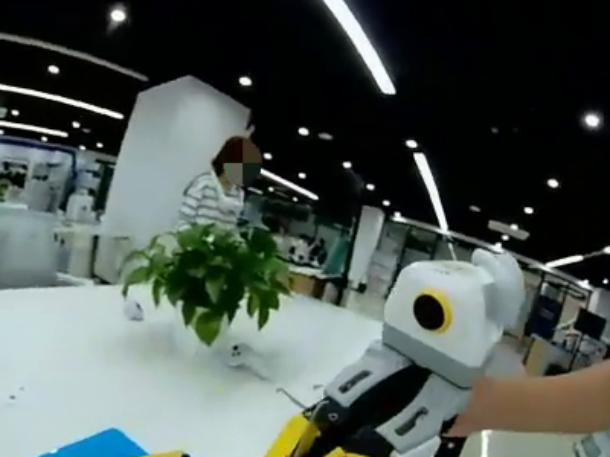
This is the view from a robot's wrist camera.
farther from camera: the spot at 16,236 or the spot at 250,249? Between the spot at 16,236 and the spot at 250,249, the greater distance from the camera belongs to the spot at 16,236.
The spot at 270,201 is it farther from camera than the spot at 404,419? True or false? true
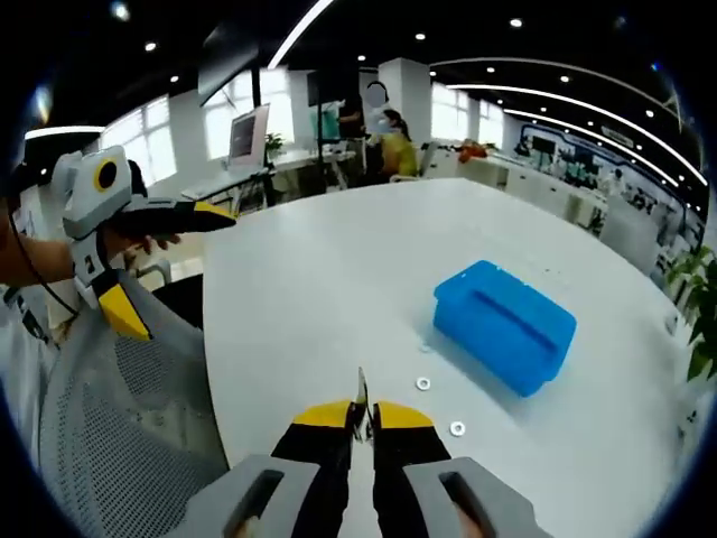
farther from camera: the spot at 215,182 or the spot at 226,113? Between the spot at 215,182 and the spot at 226,113, the greater distance from the camera belongs to the spot at 226,113.
The spot at 305,318 is it farther from camera than the spot at 323,274? True or false? false
